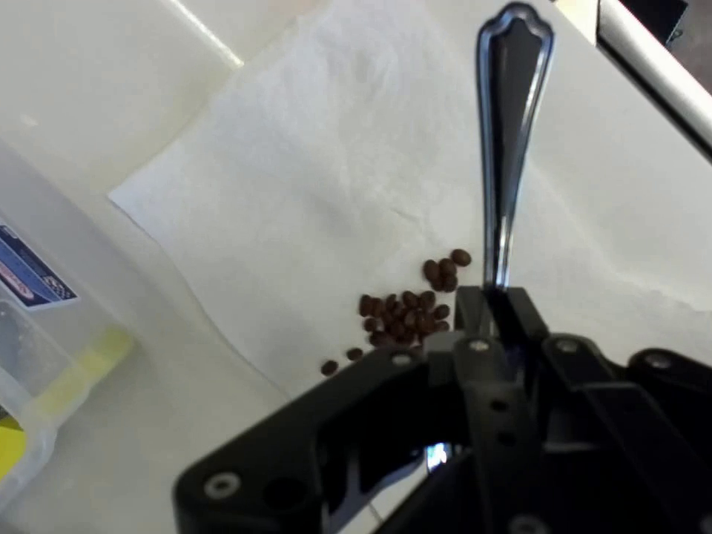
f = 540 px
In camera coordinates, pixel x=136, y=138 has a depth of 29.7 cm.
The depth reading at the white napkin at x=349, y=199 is 28.7 cm.
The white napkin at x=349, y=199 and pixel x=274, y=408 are 12.6 cm apart.
